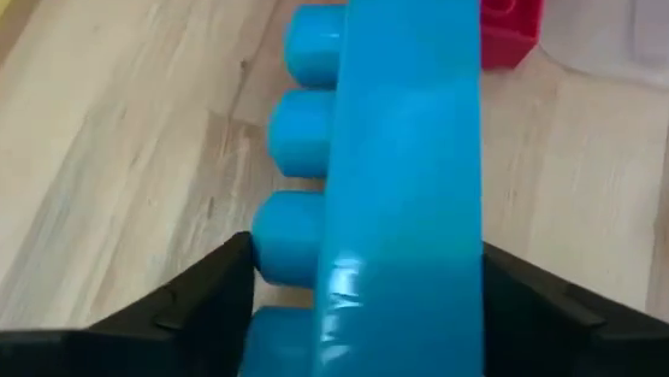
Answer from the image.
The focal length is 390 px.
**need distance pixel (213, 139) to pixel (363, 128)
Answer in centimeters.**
Approximately 7.2 centimeters.

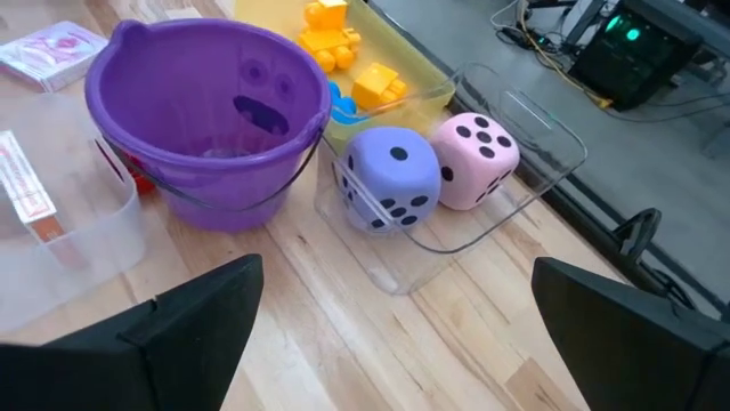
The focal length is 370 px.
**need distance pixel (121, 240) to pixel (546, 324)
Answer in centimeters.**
Approximately 29.1 centimeters.

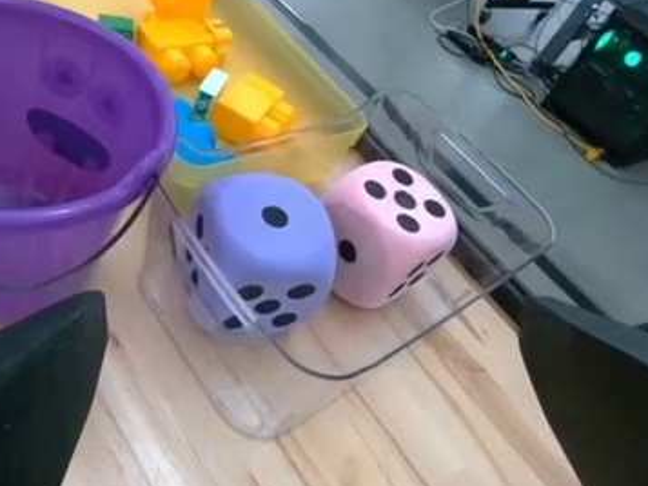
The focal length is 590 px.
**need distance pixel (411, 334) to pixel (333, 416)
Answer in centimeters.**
Approximately 10.1 centimeters.

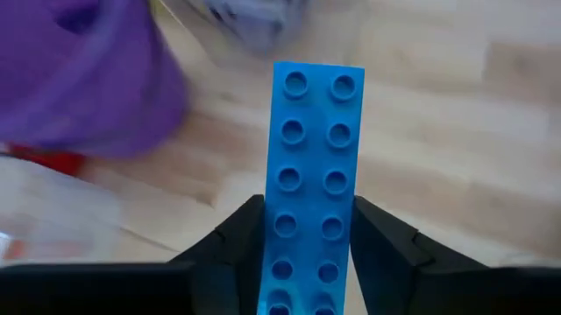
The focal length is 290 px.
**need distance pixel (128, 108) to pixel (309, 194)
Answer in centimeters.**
Approximately 14.4 centimeters.

